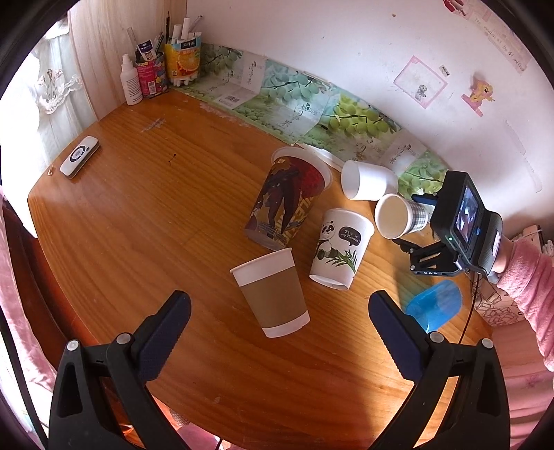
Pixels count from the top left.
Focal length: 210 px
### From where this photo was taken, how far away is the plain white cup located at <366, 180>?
About 29.4 centimetres

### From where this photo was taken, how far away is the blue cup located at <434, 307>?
About 23.5 centimetres

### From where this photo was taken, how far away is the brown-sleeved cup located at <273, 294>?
About 19.9 centimetres

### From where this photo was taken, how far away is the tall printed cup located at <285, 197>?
About 23.5 centimetres

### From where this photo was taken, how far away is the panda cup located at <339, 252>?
About 23.3 centimetres

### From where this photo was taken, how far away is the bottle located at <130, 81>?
About 28.9 centimetres

